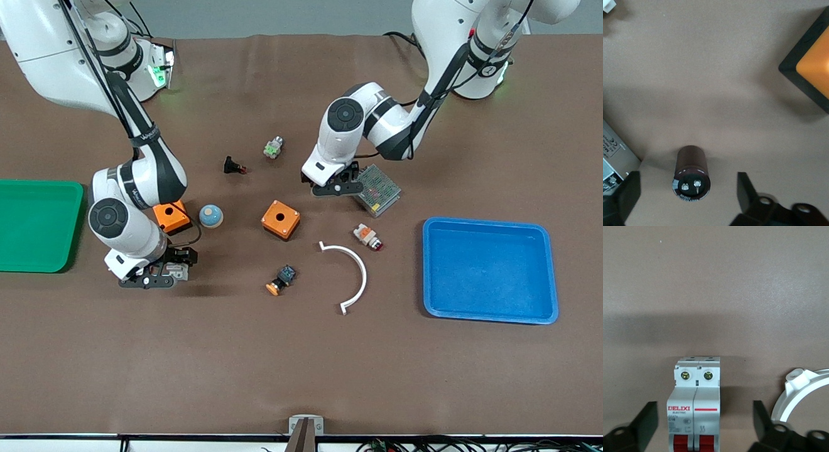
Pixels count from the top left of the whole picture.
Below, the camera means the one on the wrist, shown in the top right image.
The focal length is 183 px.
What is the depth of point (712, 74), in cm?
16.8
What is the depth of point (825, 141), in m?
0.189
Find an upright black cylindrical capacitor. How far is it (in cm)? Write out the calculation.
Pixel: (691, 174)
Edge pixels: (675, 171), (708, 175)
Apparent size = √((708 − 675)² + (175 − 171)²) = 33 px
True size ≈ 2.7 cm
Distance = focal length × true size ÷ apparent size = 183 × 2.7 ÷ 33 = 15.0 cm
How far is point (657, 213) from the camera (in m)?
0.199
